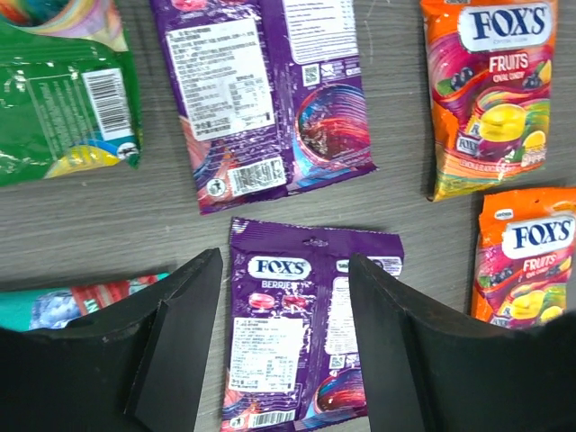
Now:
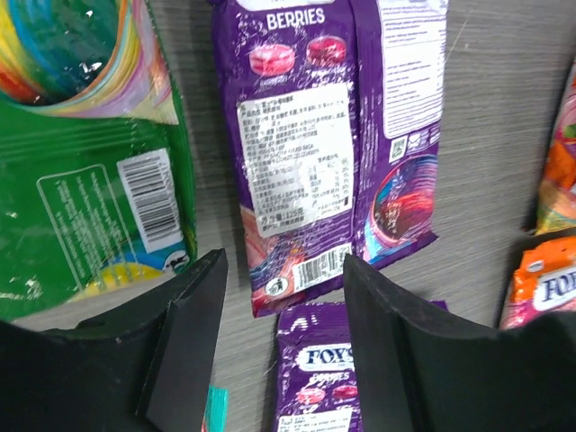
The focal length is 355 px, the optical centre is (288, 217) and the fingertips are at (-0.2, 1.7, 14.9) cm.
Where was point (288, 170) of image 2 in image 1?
[213, 87]
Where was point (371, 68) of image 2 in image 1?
[272, 6]
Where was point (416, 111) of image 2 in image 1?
[323, 43]
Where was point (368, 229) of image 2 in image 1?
[296, 146]
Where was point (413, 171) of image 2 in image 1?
[332, 97]
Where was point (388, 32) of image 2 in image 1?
out of view
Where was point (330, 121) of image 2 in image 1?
[245, 49]
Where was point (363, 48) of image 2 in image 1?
out of view
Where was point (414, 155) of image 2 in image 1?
[330, 83]
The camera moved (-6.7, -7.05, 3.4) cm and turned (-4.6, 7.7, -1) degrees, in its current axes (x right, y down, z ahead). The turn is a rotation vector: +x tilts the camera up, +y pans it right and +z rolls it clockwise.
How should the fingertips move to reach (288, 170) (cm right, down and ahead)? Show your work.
Same point in image 1: (213, 87)
Lens distortion: small
Without the rotation = (213, 87) rotated by (4.6, -7.7, 1) degrees = (161, 46)
Parallax in x = 161 - 288 = -127 px
Pixels from centre = 161 - 288 = -127 px
Depth = (focal length * move right - pixels from centre * move ahead) / parallax = (355 * (-6.7) - (-127) * 3.4) / (-127) = (-2378.5 - (-431.8)) / (-127) = -1946.7 / (-127) = 15.3 cm
Right of the camera = (x - centre x) * depth / focal length = (288 - 288) * 15.3 / 355 = 0.0 cm
Down from the camera = (y - centre y) * depth / focal length = (170 - 217) * 15.3 / 355 = -2.0 cm
From the fingertips = (right, down, depth) - fingertips = (0.0, -2.0, 15.3) - (-0.2, 1.7, 14.9) = (0.2, -3.7, 0.4) cm
Between the fingers? no
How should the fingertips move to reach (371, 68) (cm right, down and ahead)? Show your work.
Same point in image 1: (272, 6)
Lens distortion: small
Without the rotation = (272, 6) rotated by (4.6, -7.7, 1) degrees = (226, -39)
Parallax in x = 226 - 371 = -145 px
Pixels from centre = 226 - 288 = -62 px
Depth = (focal length * move right - pixels from centre * move ahead) / parallax = (355 * (-6.7) - (-62) * 3.4) / (-145) = (-2378.5 - (-210.8)) / (-145) = -2167.7 / (-145) = 14.9 cm
Right of the camera = (x - centre x) * depth / focal length = (371 - 288) * 14.9 / 355 = 3.5 cm
Down from the camera = (y - centre y) * depth / focal length = (68 - 217) * 14.9 / 355 = -6.3 cm
From the fingertips = (right, down, depth) - fingertips = (3.5, -6.3, 14.9) - (-0.2, 1.7, 14.9) = (3.7, -8.0, 0.0) cm
Between the fingers? no
